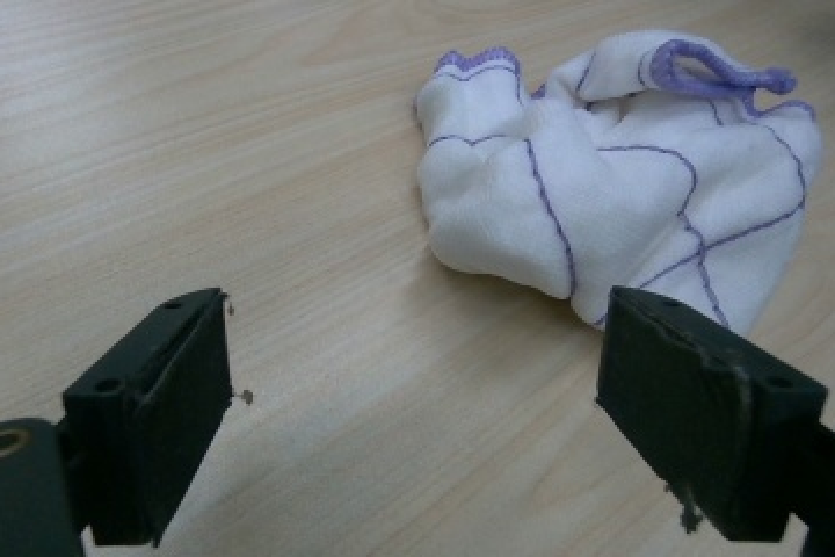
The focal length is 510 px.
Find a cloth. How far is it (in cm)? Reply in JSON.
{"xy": [620, 179], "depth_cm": 14.1}
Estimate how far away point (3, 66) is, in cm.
18.0
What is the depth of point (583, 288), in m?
0.143
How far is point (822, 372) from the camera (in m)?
0.158
